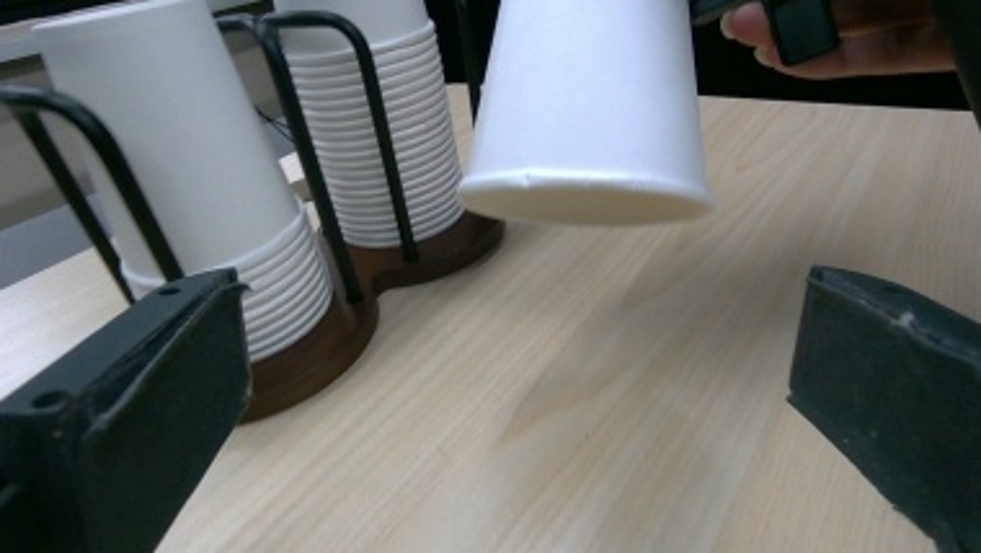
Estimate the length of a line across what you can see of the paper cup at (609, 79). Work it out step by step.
Real size ≈ 5.7 cm
Edge pixels: (489, 77), (692, 81)
Size in the image = √((692 - 489)² + (81 - 77)²) = 203 px
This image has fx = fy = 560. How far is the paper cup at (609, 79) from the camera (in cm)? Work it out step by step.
Depth = focal length · real size / size in the image = 560 · 5.7 / 203 = 15.7 cm
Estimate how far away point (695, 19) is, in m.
0.206
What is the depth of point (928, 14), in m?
0.186
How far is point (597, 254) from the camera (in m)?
0.281
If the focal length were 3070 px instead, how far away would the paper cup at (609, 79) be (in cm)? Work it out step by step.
Depth = focal length · real size / size in the image = 3070 · 5.7 / 203 = 86.2 cm
